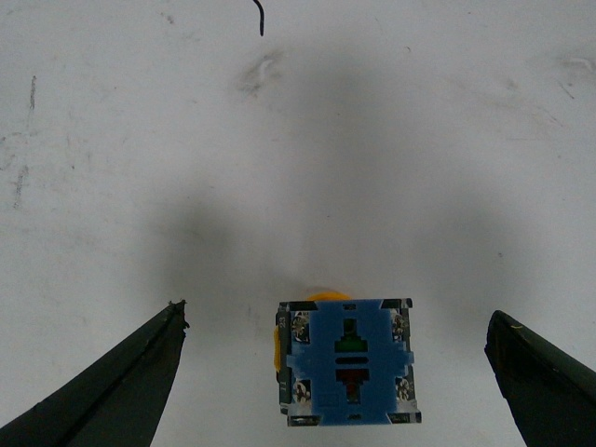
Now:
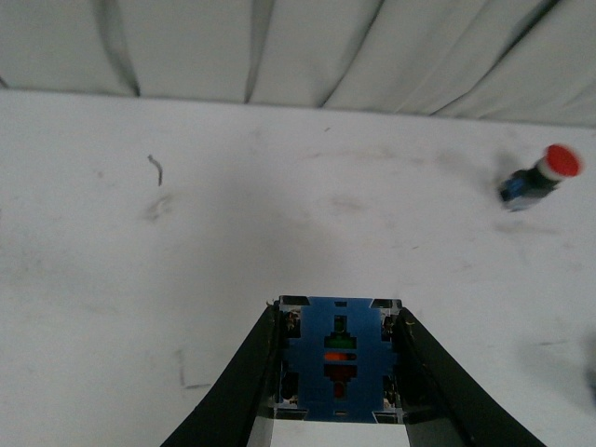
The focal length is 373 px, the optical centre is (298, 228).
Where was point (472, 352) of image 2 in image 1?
out of view
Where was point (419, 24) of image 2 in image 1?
out of view
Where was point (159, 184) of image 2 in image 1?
[261, 33]
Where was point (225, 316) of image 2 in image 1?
[373, 255]
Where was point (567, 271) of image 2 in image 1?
out of view
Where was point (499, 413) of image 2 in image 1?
on the gripper
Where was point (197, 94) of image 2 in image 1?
out of view
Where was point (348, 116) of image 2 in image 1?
out of view
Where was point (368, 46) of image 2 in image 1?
out of view
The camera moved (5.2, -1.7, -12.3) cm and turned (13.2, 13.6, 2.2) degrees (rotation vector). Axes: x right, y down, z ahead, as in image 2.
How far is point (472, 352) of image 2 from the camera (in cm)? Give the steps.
Same point in image 1: out of view, so can't triangulate
Estimated depth ≈ 32.3 cm
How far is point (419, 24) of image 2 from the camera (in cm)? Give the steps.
Same point in image 1: out of view, so can't triangulate
Estimated depth ≈ 29.5 cm
